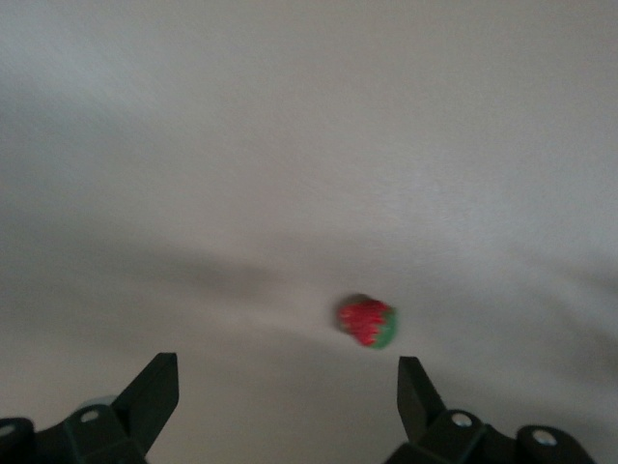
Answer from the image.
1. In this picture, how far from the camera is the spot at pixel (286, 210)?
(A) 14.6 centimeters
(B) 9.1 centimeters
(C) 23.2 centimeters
C
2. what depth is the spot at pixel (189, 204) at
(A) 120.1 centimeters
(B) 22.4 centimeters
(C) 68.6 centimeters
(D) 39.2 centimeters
B
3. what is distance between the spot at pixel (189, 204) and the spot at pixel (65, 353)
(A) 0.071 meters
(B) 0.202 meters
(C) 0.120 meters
C
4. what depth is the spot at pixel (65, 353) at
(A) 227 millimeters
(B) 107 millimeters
A
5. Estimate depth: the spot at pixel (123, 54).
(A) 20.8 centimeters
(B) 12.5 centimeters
A
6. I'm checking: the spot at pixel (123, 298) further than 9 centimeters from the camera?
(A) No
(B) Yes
B
